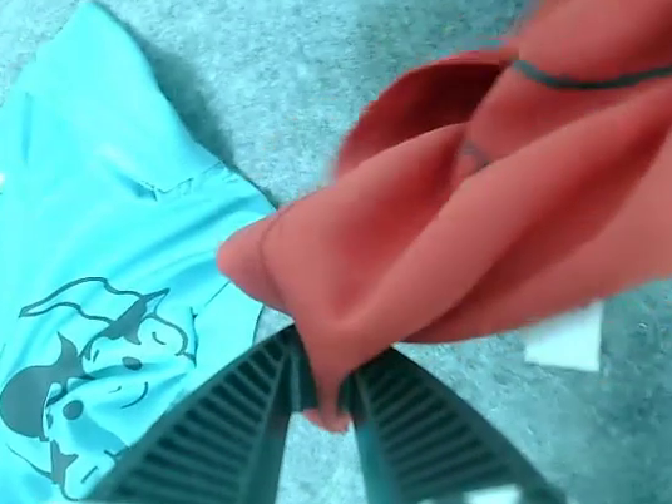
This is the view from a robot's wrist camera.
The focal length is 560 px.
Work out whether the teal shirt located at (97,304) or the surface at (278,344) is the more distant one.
The teal shirt located at (97,304).
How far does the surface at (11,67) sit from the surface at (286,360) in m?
0.279 m.
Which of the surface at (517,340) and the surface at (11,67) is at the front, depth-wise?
The surface at (517,340).
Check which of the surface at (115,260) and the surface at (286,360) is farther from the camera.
The surface at (115,260).
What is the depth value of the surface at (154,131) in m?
0.279 m.
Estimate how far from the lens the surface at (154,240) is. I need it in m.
0.289 m.
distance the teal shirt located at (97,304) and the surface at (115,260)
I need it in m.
0.024 m.
